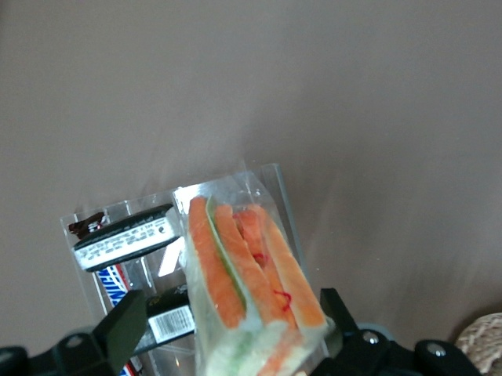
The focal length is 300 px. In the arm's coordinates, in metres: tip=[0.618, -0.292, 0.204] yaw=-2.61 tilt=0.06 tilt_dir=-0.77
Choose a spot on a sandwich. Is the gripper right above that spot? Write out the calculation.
Sandwich: pixel (252, 273)
Going straight down, the gripper lands at: (235, 292)
Offset right in the image ≈ 0.010 m
Offset up in the image ≈ 0.017 m
Image right, in the arm's axes = (cos(yaw), sin(yaw)) = (cos(-2.61), sin(-2.61)) = (-0.862, -0.507)
Image up, in the arm's axes = (-sin(yaw), cos(yaw)) = (0.507, -0.862)
Move = offset right × image right + offset up × image up = 0.010 × (-0.862, -0.507) + 0.017 × (0.507, -0.862) = (0.000, -0.020) m
Goal = tip + move = (0.618, -0.292) + (0.000, -0.020) = (0.618, -0.312) m
Distance to move = √(0.000² + (-0.020)²) = 0.02000 m
Lined up (within 0.02 m)? 0.02000 ≥ 0.02, so no
